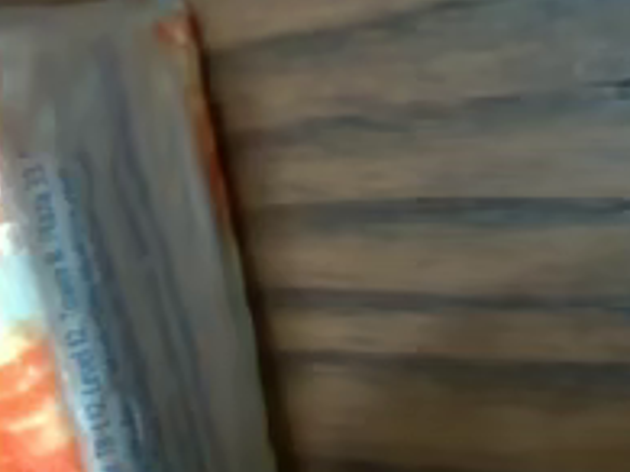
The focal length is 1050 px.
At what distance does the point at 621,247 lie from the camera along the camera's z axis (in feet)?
0.243

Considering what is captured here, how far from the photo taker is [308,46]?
8.0cm

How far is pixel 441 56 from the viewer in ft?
0.249

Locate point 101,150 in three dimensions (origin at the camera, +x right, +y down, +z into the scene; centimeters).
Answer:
(-1.5, -0.6, 7.4)

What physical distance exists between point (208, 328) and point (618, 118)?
0.034 metres

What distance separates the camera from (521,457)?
3.22 inches

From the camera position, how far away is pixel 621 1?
0.070 meters

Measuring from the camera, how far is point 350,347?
86mm

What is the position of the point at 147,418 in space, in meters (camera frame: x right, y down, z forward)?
(-0.012, 0.013, 0.075)

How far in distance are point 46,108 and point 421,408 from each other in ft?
0.124

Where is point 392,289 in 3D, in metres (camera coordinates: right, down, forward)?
(0.006, 0.004, 0.083)

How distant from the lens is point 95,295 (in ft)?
0.237

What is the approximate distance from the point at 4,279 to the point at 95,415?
1.1 cm

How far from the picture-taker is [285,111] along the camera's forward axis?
0.271 ft

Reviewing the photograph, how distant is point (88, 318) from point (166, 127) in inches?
0.68

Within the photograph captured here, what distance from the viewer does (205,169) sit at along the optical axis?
0.084m

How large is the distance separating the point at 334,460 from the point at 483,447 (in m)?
0.014
